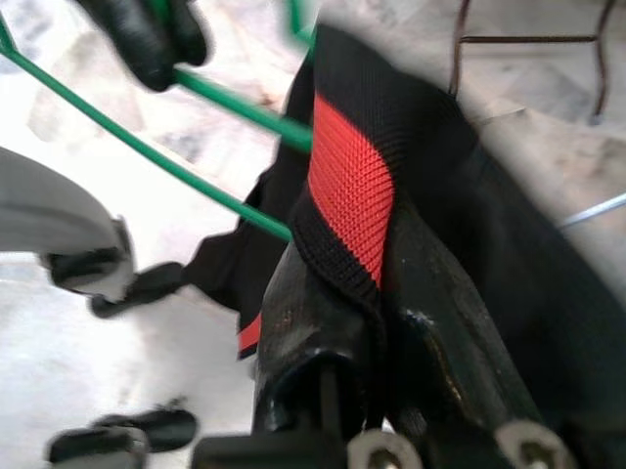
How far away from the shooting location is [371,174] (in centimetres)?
6.4

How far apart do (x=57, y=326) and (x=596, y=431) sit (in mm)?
892

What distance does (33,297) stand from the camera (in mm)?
773

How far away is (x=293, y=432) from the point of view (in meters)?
0.06

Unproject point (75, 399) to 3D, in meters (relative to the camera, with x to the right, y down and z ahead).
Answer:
(-0.435, 0.307, 0.710)

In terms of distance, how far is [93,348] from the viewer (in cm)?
74.6

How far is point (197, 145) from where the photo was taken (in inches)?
37.64

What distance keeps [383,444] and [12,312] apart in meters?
0.93

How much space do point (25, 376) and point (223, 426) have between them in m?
0.37

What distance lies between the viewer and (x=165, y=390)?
0.73 meters

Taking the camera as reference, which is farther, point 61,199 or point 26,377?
point 26,377

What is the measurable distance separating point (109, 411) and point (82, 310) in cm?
20.0

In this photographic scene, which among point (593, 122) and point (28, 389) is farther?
point (593, 122)

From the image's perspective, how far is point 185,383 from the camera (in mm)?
739

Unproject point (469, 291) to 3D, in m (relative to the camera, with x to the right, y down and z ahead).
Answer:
(0.024, 0.009, 0.061)

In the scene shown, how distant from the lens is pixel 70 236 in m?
0.38

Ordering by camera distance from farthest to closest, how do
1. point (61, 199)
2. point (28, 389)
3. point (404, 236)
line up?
point (28, 389) → point (61, 199) → point (404, 236)

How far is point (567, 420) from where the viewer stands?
0.07 meters

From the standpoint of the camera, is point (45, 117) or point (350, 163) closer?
point (350, 163)

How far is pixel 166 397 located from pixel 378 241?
30.95 inches

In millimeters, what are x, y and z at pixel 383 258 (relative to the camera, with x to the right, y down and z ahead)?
(10, 4, 60)

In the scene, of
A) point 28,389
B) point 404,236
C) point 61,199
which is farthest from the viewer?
point 28,389

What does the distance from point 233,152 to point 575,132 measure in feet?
2.96
